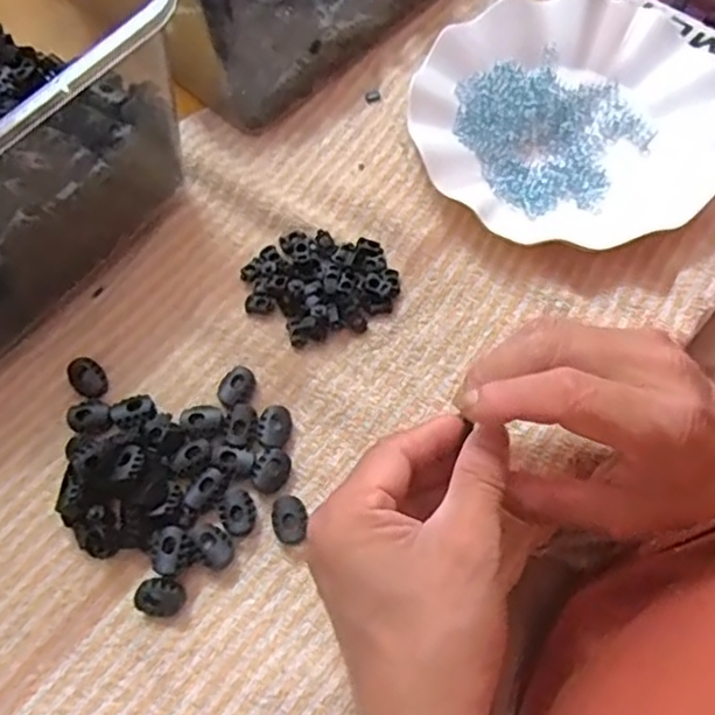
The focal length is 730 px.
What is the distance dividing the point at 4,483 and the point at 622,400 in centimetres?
29.9

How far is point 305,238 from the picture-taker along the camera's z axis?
0.414 metres

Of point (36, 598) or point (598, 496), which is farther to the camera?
point (36, 598)

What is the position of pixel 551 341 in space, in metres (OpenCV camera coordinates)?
(0.077, -0.007, 0.296)

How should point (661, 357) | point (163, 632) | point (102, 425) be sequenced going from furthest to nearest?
point (102, 425) > point (163, 632) > point (661, 357)

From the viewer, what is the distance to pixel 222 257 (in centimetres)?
42.1

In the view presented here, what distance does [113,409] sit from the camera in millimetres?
380

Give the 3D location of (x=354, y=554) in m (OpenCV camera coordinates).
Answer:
(-0.001, 0.073, 0.275)

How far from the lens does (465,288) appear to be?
0.408 m

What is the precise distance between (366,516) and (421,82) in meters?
0.279

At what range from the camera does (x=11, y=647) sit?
0.341 m

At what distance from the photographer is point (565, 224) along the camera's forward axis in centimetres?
40.7

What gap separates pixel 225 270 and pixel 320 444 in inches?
4.63

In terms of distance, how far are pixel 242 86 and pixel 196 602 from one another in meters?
0.288

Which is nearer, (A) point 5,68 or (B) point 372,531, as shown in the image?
(B) point 372,531

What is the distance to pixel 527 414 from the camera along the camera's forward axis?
0.935ft

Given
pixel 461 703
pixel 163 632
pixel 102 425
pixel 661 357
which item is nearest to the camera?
pixel 461 703

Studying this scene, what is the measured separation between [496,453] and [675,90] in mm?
281

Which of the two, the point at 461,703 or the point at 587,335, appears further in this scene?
the point at 587,335

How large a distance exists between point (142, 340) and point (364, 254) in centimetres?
13.1

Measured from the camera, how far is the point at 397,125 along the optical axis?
45.6cm

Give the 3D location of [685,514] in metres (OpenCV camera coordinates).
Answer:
(0.136, 0.065, 0.311)

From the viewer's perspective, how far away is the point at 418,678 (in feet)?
0.843
